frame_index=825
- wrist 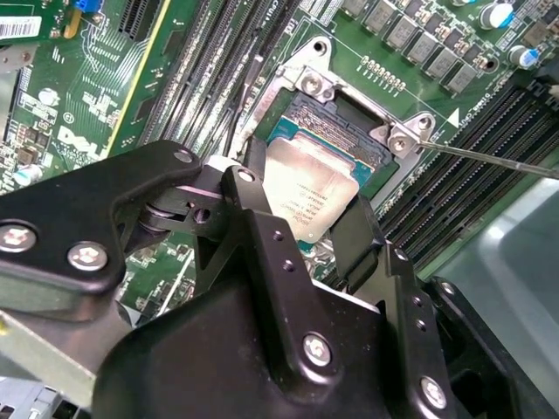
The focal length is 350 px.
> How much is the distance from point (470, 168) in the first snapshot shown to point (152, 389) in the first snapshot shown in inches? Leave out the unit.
6.2
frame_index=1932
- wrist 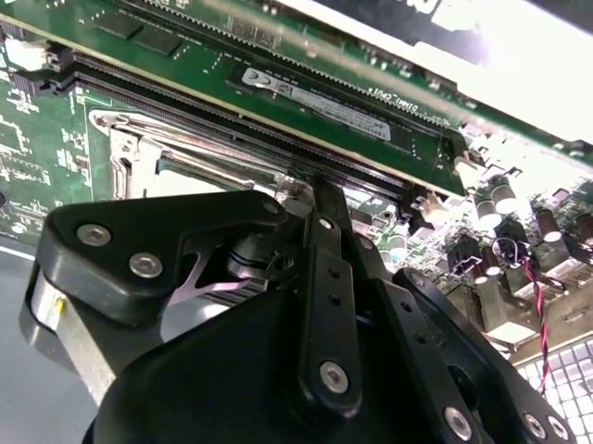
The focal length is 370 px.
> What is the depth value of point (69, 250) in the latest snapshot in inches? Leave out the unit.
2.6
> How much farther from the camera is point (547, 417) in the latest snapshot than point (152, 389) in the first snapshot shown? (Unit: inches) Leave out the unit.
1.2
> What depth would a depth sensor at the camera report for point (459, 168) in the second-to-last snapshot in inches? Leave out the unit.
6.2
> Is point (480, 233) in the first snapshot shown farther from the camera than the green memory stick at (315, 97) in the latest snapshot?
yes
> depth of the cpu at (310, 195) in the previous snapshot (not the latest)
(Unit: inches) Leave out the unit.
5.8
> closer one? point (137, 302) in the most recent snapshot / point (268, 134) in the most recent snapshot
point (137, 302) in the most recent snapshot
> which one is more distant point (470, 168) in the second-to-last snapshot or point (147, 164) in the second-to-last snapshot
point (470, 168) in the second-to-last snapshot
